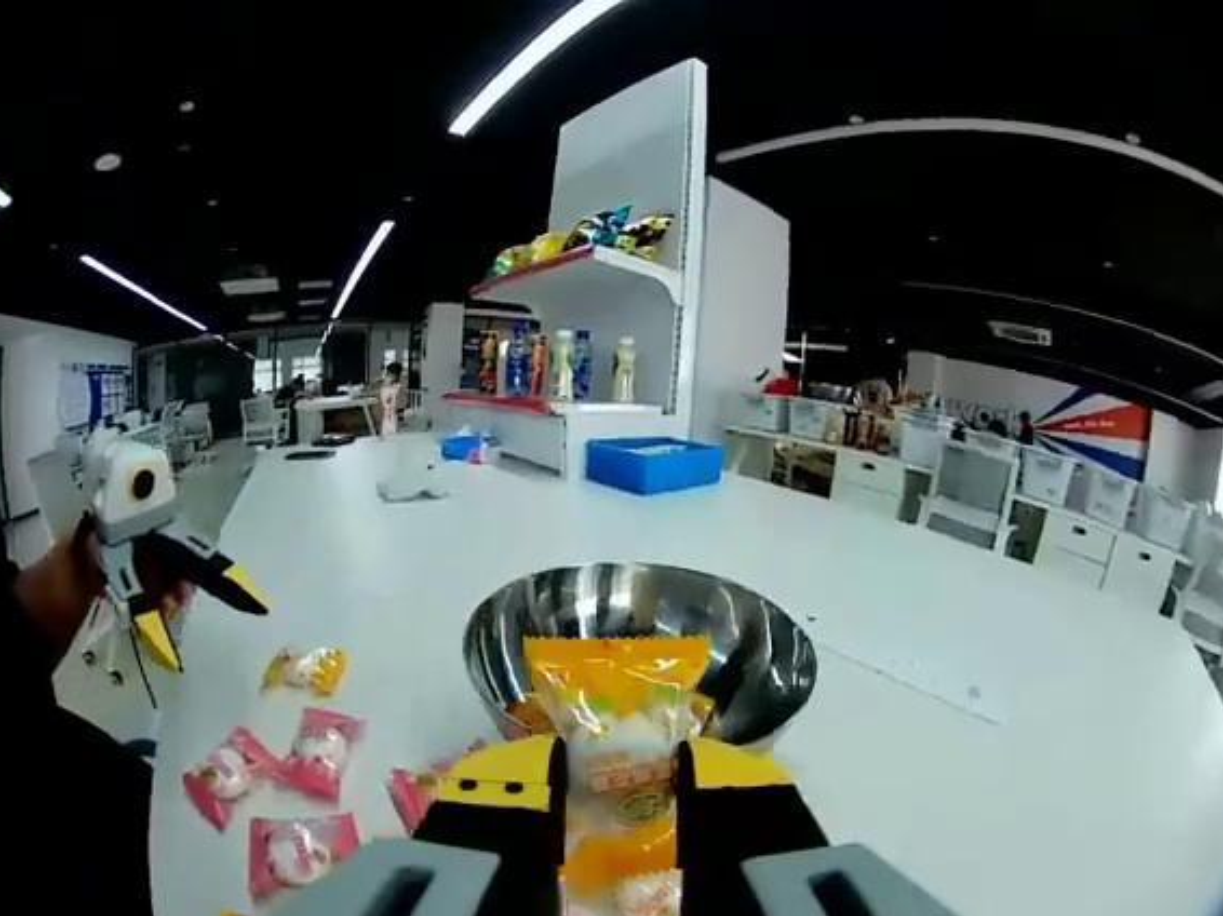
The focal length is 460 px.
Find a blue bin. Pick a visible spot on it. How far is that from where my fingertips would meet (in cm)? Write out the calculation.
Where the fingertips would meet: at (658, 706), depth ≈ 12.8 cm
Blue bin: at (640, 469), depth ≈ 90.6 cm
Ahead = object depth − fingertip depth = 90.6 − 12.8 = 77.8 cm
Right of the fingertips ≈ 2.9 cm
Down from the fingertips ≈ -15.5 cm
Distance = √(ahead² + right² + down²) = √(77.8² + 2.9² + (-15.5)²) = 79.4 cm
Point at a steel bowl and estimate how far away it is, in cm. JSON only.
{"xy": [761, 668], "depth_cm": 26.6}
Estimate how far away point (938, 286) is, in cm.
340.6
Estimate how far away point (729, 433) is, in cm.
295.1
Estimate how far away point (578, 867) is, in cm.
17.4
